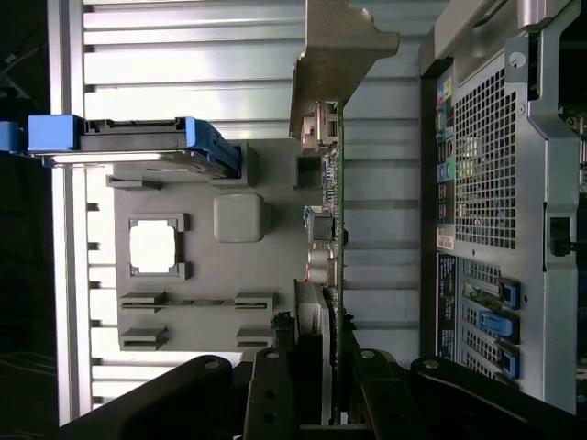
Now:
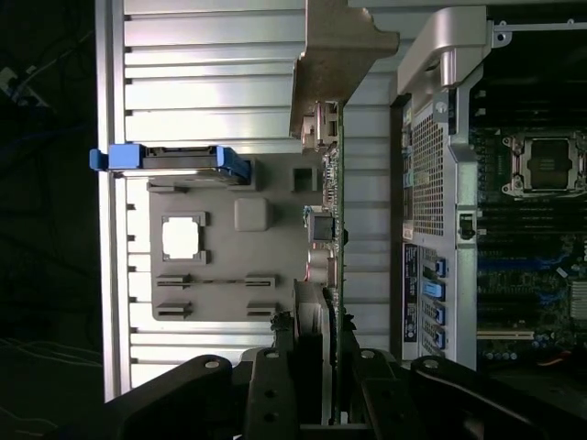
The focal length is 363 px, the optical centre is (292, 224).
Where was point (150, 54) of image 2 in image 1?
[117, 14]
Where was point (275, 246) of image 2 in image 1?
[273, 256]
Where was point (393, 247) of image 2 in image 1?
[424, 258]
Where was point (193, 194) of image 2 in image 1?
[170, 191]
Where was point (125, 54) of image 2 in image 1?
[84, 14]
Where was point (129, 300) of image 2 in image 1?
[91, 323]
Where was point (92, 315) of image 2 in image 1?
hidden
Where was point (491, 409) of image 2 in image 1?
on the gripper
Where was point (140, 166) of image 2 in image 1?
[76, 147]
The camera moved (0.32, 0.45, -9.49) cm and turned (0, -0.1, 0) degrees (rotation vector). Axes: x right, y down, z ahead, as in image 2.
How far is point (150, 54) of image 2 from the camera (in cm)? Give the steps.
In image 1: (117, 14)
Lens distortion: small
Without the rotation = (117, 14) rotated by (0, 0.1, 0) degrees = (118, 14)
Disparity in y = 14 - 54 = -40 px
Pixels from centre = 14 - 224 = -210 px
Depth = (focal length * move down - pixels from centre * move ahead) / disparity = (363 * 0.45 - (-210) * (-9.49)) / (-40) = (163.35 - 1992.9) / (-40) = -1829.55 / (-40) = 45.7 cm
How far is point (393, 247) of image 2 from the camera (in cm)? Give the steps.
In image 1: (424, 258)
Lens distortion: small
Without the rotation = (424, 258) rotated by (0, 0.1, 0) degrees = (425, 258)
Disparity in x = 425 - 393 = 32 px
Pixels from centre = 425 - 292 = 133 px
Depth = (focal length * move right - pixels from centre * move ahead) / disparity = (363 * 0.32 - 133 * (-9.49)) / 32 = (116.16 - (-1262.17)) / 32 = 1378.33 / 32 = 43.1 cm
